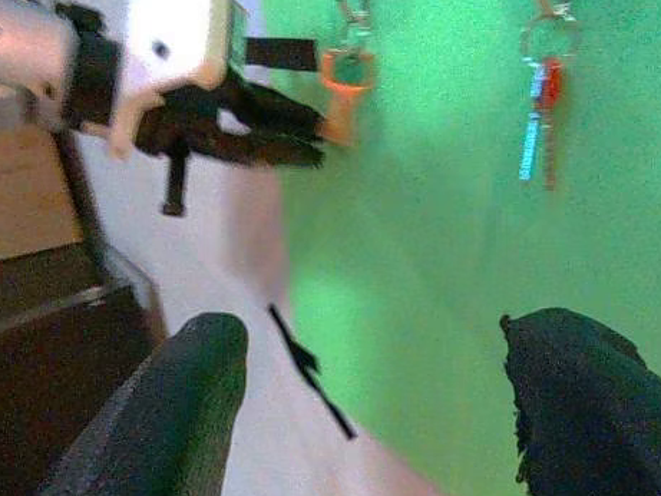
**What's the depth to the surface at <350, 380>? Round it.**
0.38 m

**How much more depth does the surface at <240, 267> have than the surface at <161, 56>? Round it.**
0.23 m

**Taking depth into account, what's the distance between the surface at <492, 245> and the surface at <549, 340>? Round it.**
0.16 m

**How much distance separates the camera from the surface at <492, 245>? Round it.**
0.24 m

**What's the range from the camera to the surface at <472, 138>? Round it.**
0.23 m

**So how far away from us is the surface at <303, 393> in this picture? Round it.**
0.45 m

